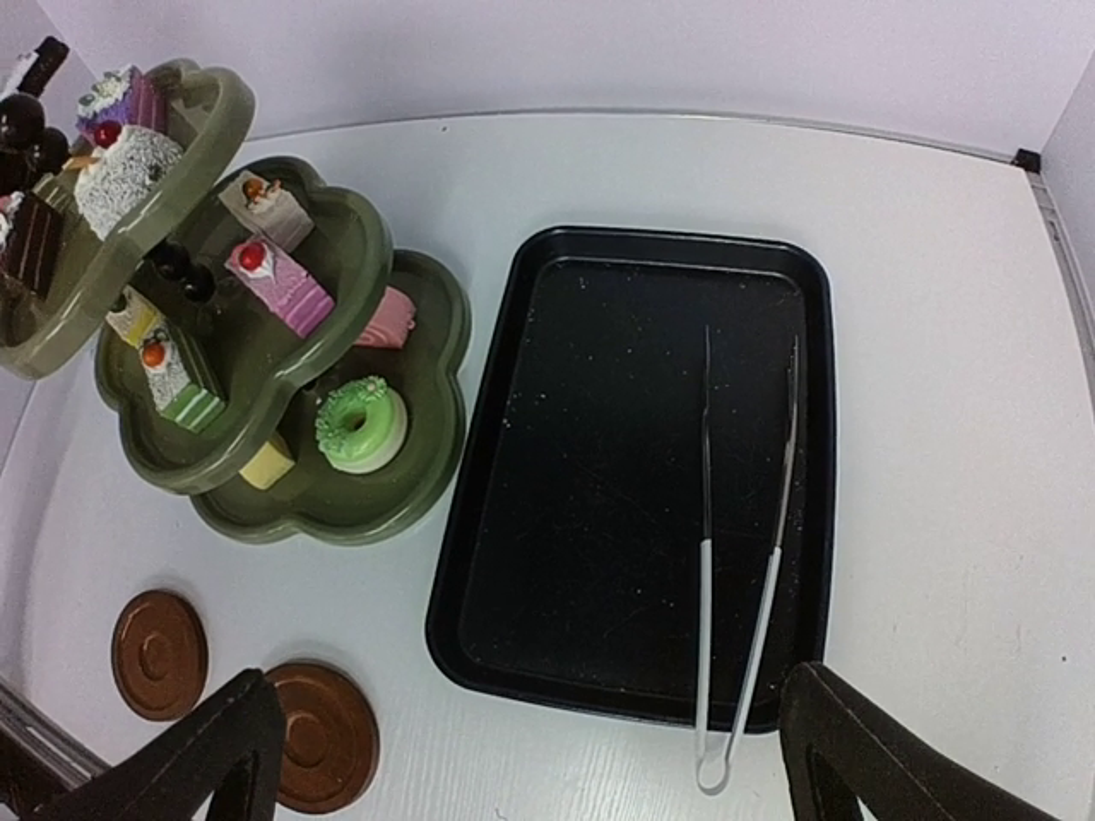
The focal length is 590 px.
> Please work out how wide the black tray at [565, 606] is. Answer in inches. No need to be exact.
9 in
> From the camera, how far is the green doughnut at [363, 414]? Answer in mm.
415 mm
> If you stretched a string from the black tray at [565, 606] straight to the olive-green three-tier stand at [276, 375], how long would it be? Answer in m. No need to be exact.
0.22 m
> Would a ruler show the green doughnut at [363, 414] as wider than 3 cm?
Yes
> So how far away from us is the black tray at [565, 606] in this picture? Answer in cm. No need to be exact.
36 cm
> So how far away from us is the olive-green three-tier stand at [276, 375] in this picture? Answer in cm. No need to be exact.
29 cm
